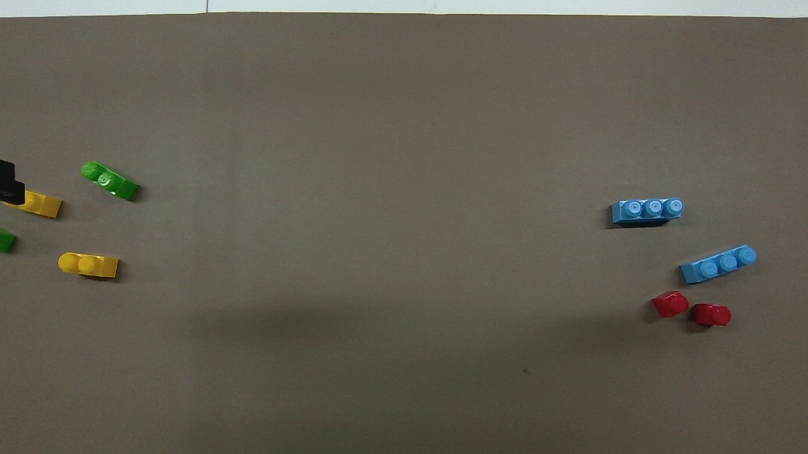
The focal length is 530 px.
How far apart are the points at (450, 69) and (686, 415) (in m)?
0.671
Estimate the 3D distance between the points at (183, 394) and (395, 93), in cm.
58.5
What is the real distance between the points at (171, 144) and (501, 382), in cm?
66.4
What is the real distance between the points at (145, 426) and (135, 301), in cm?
19.4
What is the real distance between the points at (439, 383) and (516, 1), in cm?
65.2
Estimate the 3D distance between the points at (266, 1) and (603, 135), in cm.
61.5
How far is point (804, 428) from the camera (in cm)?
81.6
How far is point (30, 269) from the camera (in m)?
0.852
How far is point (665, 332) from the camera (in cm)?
84.2
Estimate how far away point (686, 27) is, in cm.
89.4
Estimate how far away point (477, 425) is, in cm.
82.6
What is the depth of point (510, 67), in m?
0.890
